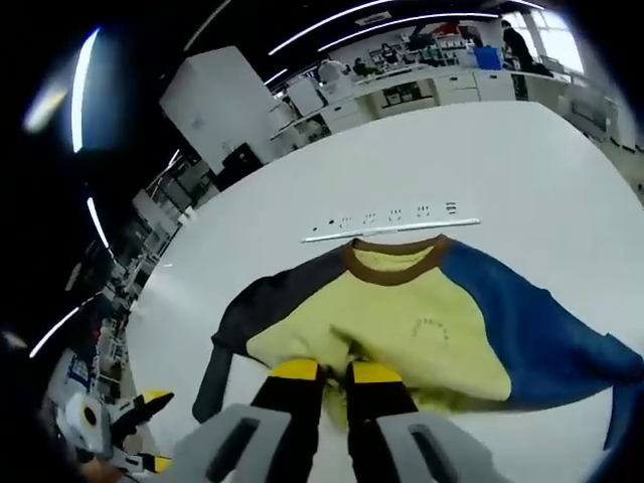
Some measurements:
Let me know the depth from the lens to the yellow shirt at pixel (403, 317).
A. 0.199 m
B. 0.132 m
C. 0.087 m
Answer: A
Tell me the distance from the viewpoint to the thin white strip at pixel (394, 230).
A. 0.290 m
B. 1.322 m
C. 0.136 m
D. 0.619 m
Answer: A
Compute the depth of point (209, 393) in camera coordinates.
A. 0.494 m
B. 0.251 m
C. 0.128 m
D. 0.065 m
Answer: B
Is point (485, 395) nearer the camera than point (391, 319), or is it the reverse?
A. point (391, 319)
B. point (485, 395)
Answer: B
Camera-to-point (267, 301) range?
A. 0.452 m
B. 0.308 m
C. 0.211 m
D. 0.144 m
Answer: B
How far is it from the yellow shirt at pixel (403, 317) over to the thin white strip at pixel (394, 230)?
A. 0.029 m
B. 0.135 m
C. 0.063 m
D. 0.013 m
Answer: B
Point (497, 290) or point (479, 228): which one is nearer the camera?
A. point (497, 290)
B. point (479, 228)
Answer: A
